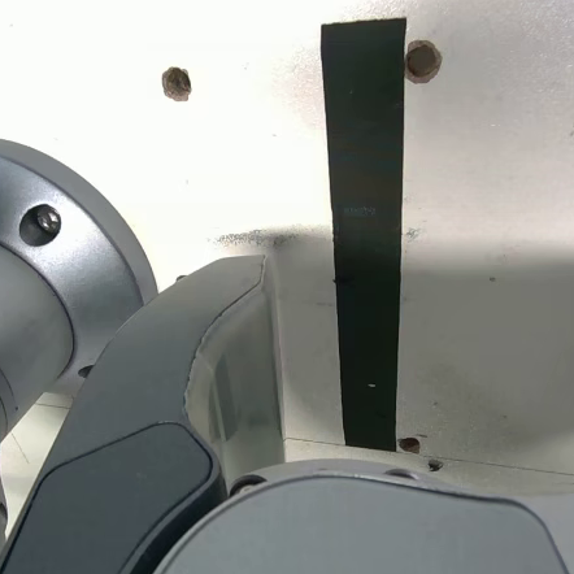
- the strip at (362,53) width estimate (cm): 1.9
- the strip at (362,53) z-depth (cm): 12.2
